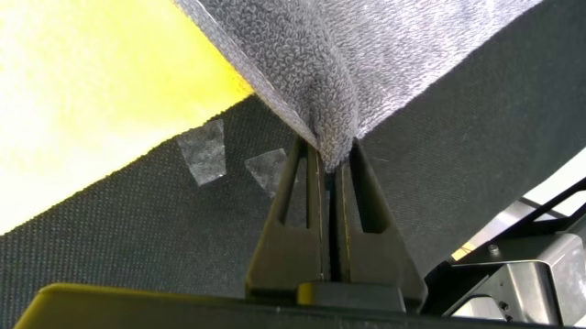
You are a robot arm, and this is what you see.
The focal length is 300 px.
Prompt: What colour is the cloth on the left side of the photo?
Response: The cloth on the left is yellow.

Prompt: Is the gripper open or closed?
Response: The gripper is closed, or nearly so, with its fingertips together at the cloth.

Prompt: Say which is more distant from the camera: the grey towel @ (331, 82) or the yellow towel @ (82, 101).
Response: the grey towel

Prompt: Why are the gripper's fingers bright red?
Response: The gripper's fingers aren't red; they are black.

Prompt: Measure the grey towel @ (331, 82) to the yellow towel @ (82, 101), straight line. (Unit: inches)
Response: about 3.7 inches

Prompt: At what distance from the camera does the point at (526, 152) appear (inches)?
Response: about 9.6 inches

